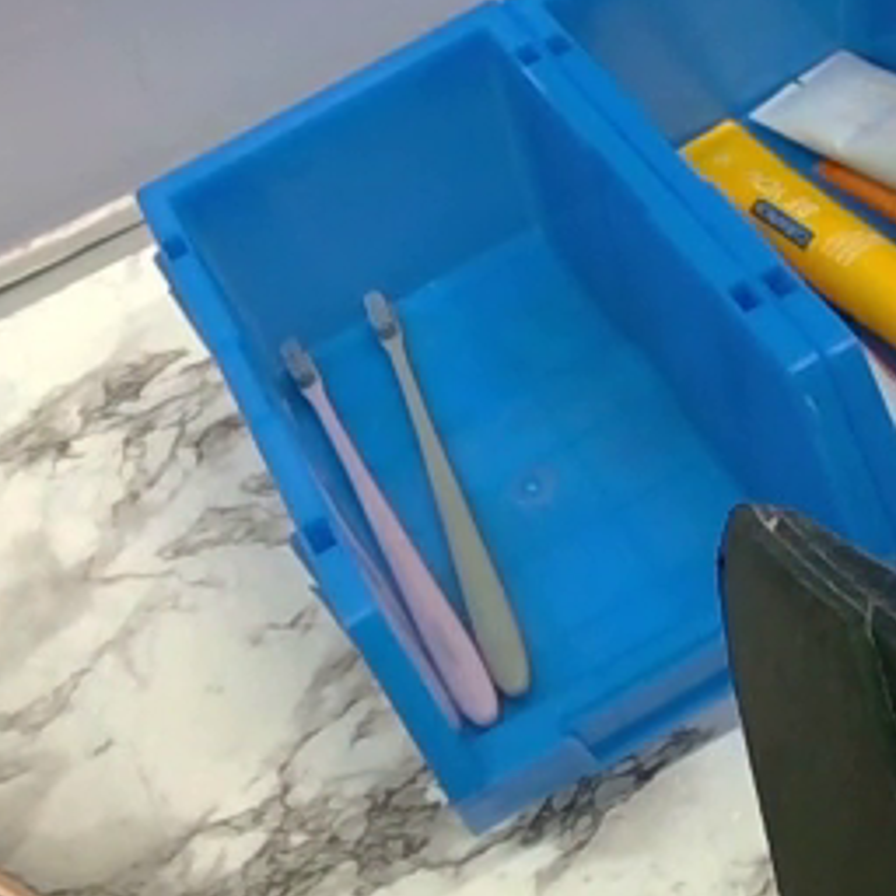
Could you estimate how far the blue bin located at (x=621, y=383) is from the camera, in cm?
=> 52.4 cm
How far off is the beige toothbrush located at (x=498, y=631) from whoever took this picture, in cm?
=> 46.9 cm
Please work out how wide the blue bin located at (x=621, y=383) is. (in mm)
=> 152 mm
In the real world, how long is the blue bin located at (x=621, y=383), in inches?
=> 9.8 in
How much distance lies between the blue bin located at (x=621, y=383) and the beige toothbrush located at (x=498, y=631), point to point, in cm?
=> 11.2 cm
